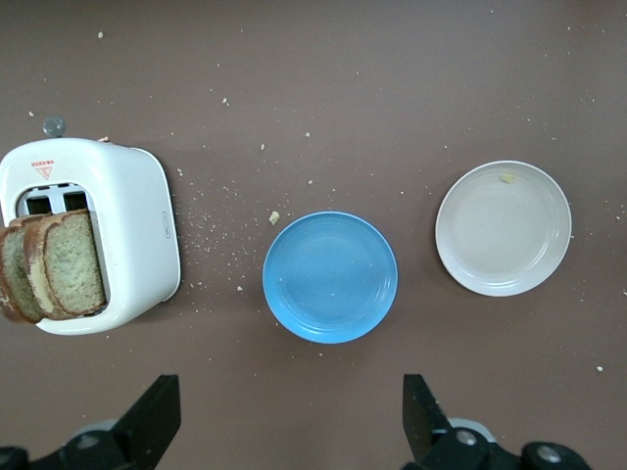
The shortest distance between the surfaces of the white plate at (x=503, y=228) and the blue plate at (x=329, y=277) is 6.4 centimetres.
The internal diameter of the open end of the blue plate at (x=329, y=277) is 18.3 centimetres.
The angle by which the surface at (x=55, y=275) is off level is 87°.
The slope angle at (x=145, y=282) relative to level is 88°.
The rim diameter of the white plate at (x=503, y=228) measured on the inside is 17.9 centimetres.
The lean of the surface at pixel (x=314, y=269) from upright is 87°.
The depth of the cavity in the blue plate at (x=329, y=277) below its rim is 1.6 centimetres.
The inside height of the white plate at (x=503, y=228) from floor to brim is 1.0 centimetres.
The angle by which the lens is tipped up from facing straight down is 6°.
